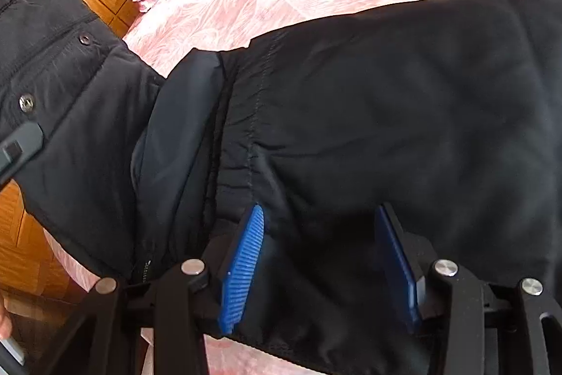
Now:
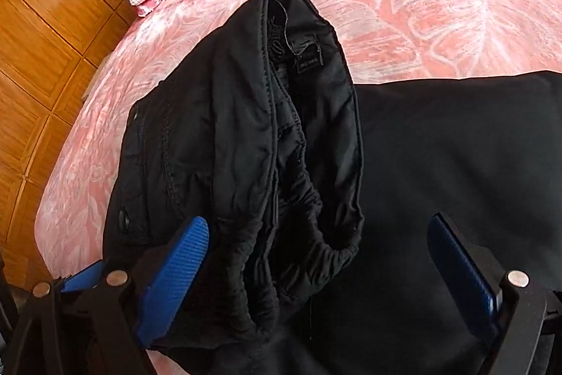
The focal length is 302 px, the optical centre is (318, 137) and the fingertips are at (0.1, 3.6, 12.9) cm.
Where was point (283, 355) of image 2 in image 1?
[271, 275]
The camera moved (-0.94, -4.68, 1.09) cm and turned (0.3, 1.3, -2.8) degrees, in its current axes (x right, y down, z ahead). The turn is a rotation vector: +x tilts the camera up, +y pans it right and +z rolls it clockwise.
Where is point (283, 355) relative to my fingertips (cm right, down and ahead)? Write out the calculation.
Same point in image 1: (271, 275)
Lens distortion: too large to triangulate
Estimated depth ≈ 14.0 cm
Right of the camera ≈ -2.1 cm
Down from the camera ≈ 12.6 cm
Offset = (right, down, depth) − fingertips = (-2.1, 12.6, 14.0) − (0.1, 3.6, 12.9) = (-2.2, 9.0, 1.1) cm
Would closing now pinch that exact spot? no
